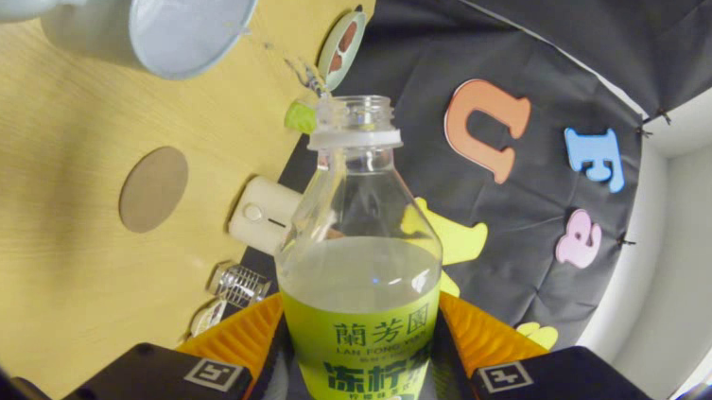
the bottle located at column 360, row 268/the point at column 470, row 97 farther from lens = The point at column 470, row 97
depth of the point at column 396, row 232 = 10.0 centimetres
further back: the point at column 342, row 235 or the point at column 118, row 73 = The point at column 118, row 73
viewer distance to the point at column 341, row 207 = 10.1 centimetres
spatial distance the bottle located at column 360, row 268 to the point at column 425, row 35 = 94.8 centimetres
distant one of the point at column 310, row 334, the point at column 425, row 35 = The point at column 425, row 35
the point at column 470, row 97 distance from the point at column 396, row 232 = 90.3 centimetres
